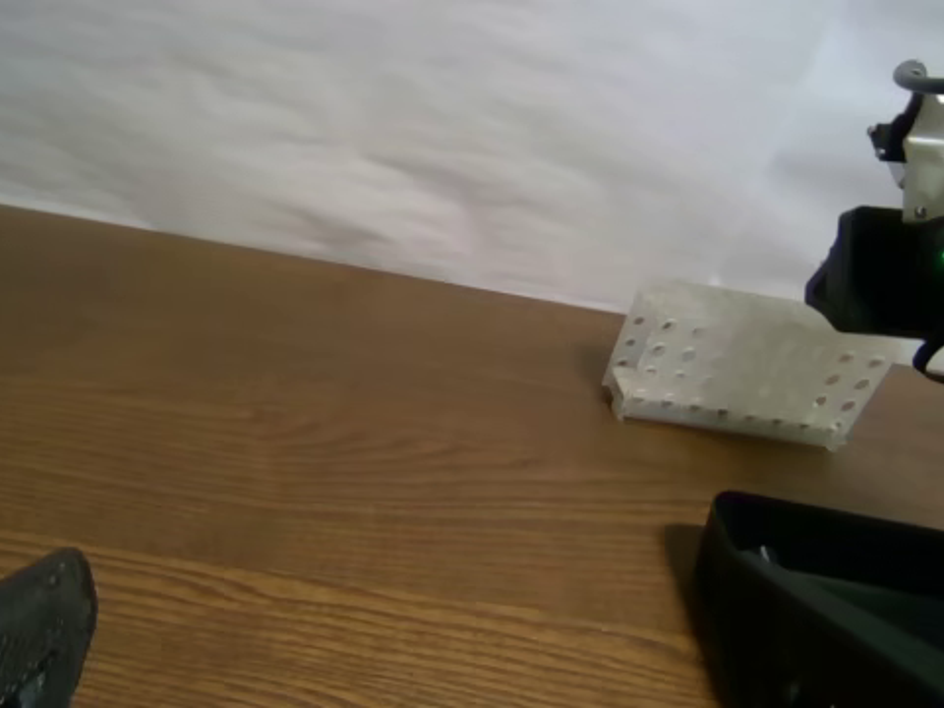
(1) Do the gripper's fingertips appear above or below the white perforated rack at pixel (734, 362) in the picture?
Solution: Below.
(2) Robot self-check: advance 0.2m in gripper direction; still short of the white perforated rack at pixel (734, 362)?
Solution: Yep.
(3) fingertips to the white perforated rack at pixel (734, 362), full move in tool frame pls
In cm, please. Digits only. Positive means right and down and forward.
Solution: 22.0, 13.7, 35.4
